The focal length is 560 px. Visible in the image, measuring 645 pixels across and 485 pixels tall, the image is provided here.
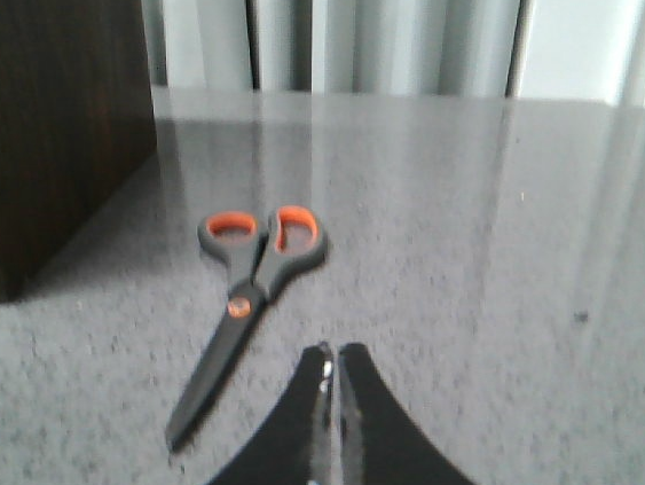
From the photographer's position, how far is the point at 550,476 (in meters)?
0.198

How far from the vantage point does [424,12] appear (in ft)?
2.228

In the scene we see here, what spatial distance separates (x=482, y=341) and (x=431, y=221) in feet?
0.443

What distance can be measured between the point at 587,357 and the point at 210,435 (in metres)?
0.170

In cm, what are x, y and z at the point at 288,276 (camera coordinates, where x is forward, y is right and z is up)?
(31.5, -1.9, -1.9)

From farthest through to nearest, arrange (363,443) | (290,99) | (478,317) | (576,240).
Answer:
(290,99)
(576,240)
(478,317)
(363,443)

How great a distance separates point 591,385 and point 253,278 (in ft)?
0.554

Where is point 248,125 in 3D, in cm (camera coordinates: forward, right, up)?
(59.4, -7.9, 12.4)

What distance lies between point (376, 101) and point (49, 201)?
1.540ft

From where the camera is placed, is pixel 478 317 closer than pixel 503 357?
No

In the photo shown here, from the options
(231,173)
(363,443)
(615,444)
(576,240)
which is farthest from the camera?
(231,173)

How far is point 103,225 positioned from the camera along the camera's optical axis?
36.9 centimetres

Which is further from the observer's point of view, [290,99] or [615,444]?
[290,99]

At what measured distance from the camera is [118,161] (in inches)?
16.53

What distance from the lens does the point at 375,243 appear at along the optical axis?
0.357m

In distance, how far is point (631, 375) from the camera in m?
0.247

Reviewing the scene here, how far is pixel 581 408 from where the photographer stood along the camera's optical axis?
8.97 inches

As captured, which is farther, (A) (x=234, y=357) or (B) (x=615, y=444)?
(A) (x=234, y=357)

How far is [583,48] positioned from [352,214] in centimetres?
48.8

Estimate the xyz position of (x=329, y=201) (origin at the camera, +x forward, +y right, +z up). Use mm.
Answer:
(418, 5, 31)

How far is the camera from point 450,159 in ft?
1.685

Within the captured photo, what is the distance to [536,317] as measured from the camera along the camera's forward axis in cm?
28.6

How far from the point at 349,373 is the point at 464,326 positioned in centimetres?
19.2
